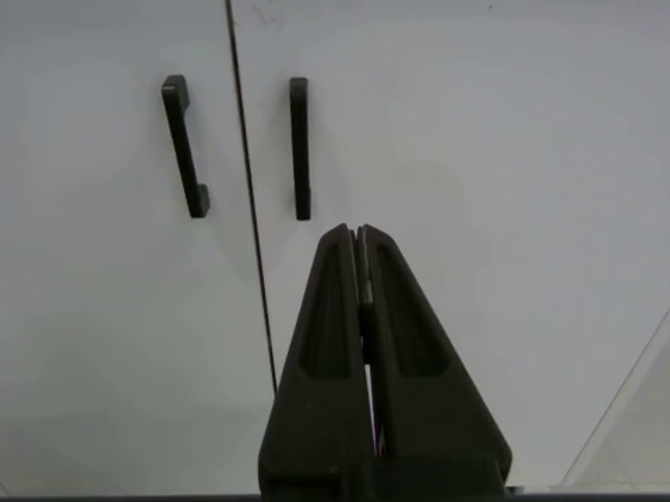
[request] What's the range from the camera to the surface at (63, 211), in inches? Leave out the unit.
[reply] 14.4
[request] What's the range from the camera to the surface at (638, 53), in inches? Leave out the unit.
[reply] 12.3
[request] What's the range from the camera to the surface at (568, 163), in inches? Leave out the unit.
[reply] 14.2
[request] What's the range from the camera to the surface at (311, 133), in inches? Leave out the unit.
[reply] 13.1
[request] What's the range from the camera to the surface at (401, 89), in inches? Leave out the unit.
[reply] 12.5
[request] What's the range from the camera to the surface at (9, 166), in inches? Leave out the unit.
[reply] 13.3
